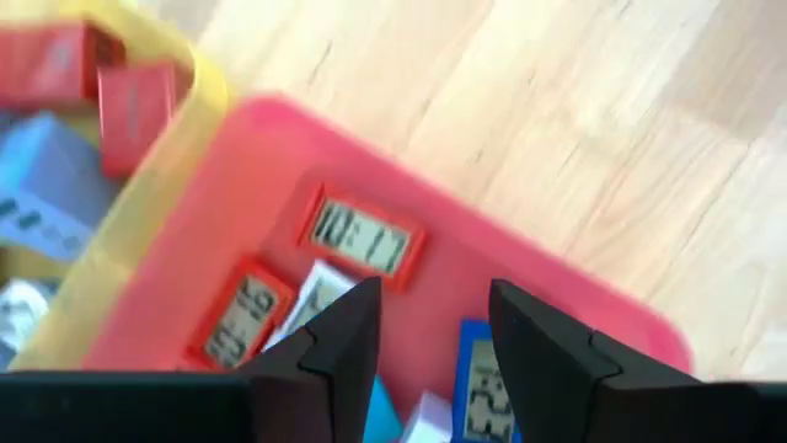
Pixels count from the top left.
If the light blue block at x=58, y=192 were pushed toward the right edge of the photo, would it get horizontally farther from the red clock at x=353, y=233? no
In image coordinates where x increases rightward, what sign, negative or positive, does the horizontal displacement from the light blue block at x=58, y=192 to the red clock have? positive
